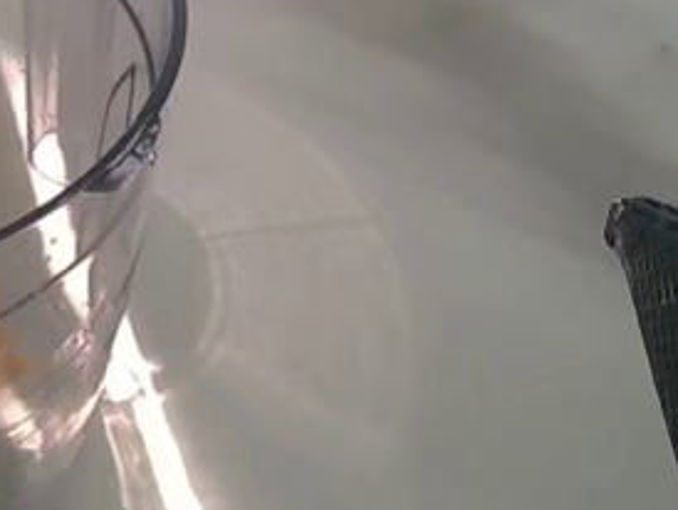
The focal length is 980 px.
The distance between the lens and the point at <313, 33> is 45.0 cm.
The distance between the lens and the point at <506, 503> is 32.7 cm.
The distance between the lens and the point at <325, 446> is 32.2 cm.
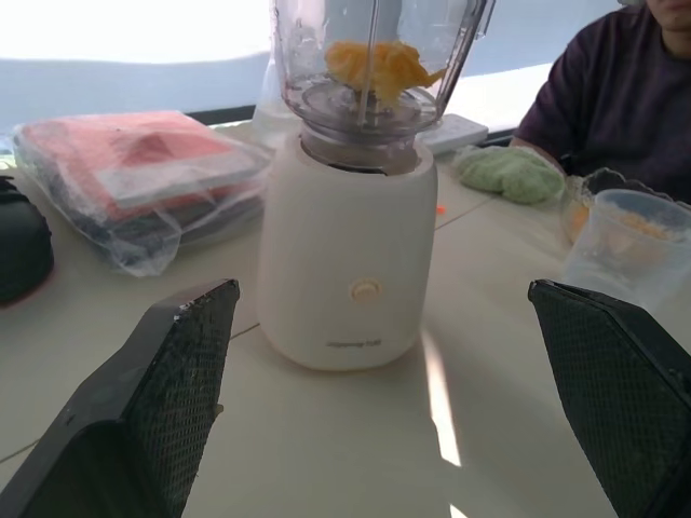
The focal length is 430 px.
The distance between the lens and the point at <571, 372> is 8.5 cm.
The distance between the lens and the point at <455, 218> is 53.3 cm.
The distance between the lens and the point at <327, 272> is 26.9 cm.
